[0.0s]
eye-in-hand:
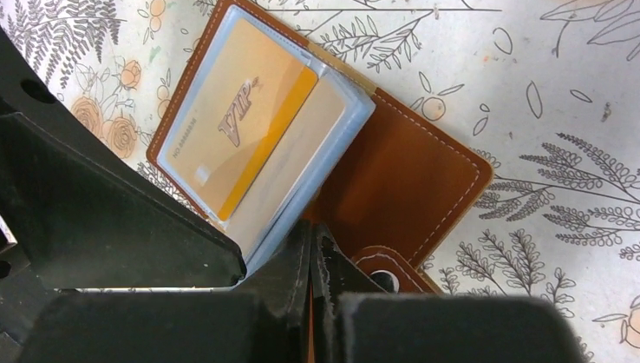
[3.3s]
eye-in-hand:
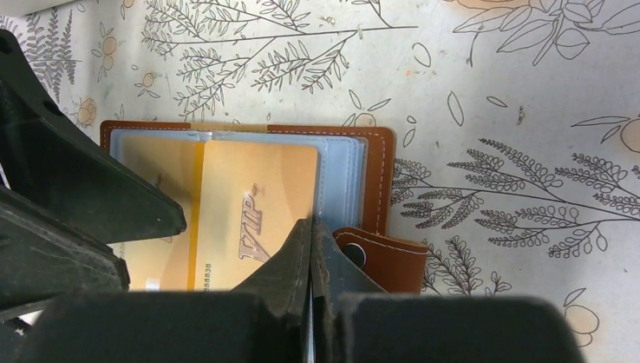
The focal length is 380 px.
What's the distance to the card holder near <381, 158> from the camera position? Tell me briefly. Looks like 14.4 cm.
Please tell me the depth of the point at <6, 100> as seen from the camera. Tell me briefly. About 15.1 cm from the camera.
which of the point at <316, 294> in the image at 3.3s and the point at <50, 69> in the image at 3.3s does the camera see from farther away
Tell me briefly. The point at <50, 69> in the image at 3.3s, by depth.
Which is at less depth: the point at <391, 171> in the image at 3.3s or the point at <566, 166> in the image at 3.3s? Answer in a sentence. The point at <566, 166> in the image at 3.3s sits closer.
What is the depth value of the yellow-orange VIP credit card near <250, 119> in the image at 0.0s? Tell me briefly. About 17.6 cm from the camera.
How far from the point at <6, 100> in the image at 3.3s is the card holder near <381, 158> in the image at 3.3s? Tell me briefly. Looks like 15.4 cm.
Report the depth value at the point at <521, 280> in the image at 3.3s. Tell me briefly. 12.7 cm, roughly.
